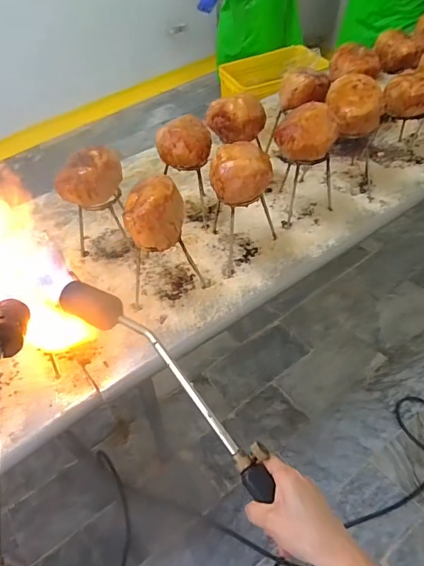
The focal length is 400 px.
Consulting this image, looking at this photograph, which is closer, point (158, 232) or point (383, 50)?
point (158, 232)

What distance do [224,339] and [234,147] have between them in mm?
974

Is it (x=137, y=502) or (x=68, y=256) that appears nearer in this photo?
(x=68, y=256)

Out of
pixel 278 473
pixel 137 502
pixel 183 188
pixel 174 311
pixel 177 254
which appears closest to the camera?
pixel 278 473

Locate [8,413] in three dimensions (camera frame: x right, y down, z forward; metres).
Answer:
(-0.371, 0.237, 0.709)

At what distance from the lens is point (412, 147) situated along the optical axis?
1.258 meters

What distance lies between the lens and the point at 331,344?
1646 mm

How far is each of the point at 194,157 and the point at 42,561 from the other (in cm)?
126.0

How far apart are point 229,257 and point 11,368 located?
0.515m

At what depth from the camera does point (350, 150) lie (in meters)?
1.256

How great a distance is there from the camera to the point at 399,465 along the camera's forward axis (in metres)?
1.280

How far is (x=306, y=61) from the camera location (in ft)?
7.776

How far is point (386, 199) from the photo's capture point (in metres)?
1.087

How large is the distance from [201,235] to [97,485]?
3.084 ft

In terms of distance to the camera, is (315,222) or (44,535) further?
(44,535)

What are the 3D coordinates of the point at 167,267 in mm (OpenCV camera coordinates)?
(-102, -34, 911)

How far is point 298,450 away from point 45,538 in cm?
84.6

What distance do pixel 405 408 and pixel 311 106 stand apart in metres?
1.118

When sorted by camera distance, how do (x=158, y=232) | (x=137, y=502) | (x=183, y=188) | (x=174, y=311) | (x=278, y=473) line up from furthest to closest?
(x=137, y=502) → (x=183, y=188) → (x=174, y=311) → (x=158, y=232) → (x=278, y=473)

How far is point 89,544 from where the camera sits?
4.064 ft

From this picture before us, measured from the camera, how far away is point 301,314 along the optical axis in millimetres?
1692

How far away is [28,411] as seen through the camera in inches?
28.09

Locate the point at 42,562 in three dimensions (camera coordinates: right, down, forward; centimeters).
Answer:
(-52.2, 86.0, 117.3)
